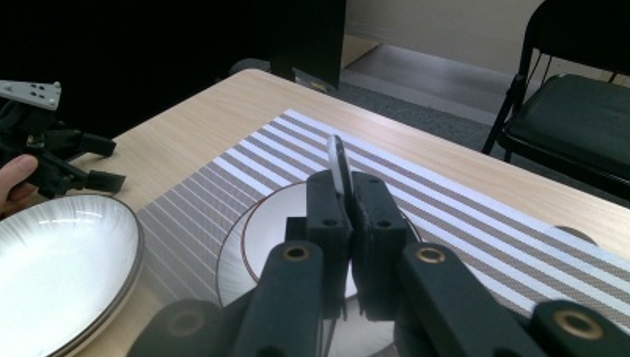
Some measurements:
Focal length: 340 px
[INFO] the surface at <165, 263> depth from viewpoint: 13 inches
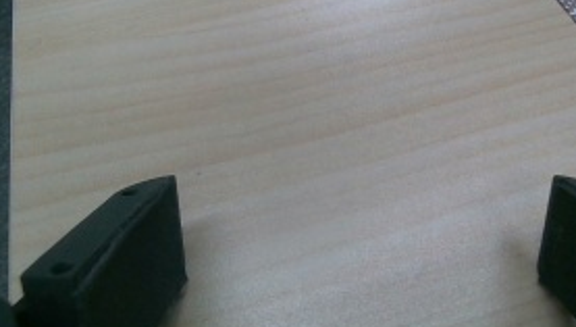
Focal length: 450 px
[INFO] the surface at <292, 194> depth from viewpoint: 4 inches
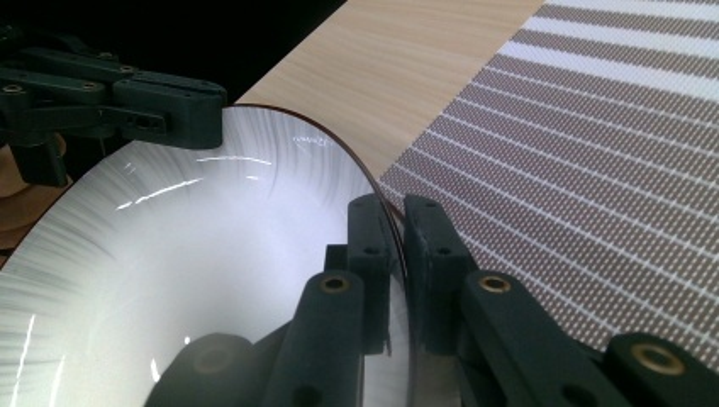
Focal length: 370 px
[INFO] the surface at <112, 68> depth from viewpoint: 6 inches
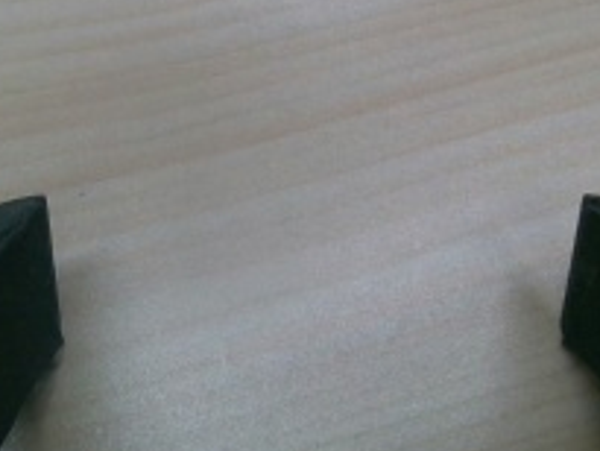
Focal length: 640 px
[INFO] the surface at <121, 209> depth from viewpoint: 4 inches
